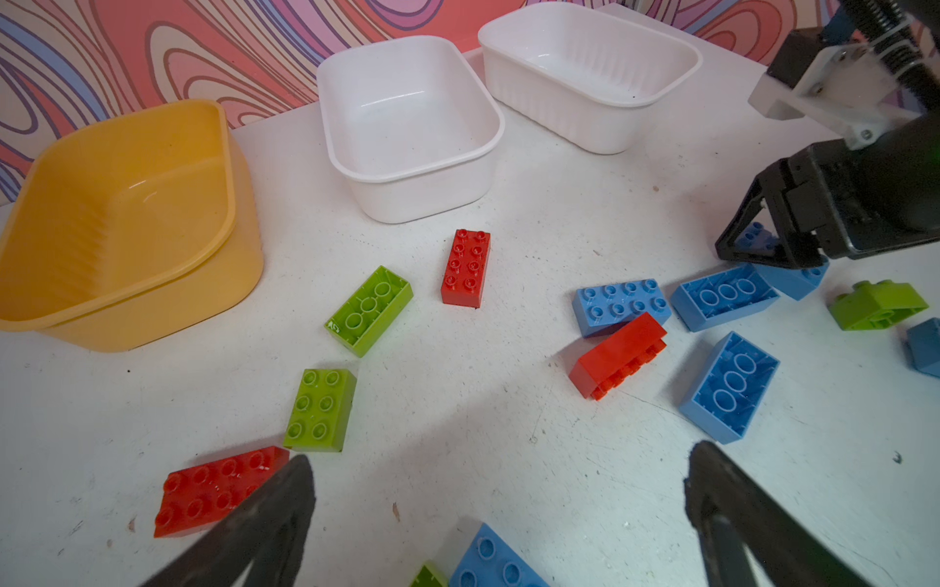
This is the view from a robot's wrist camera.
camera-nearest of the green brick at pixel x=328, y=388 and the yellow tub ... The green brick.
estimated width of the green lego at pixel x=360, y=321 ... 3.7 centimetres.
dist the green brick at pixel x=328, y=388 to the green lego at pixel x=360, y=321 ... 5.0 centimetres.
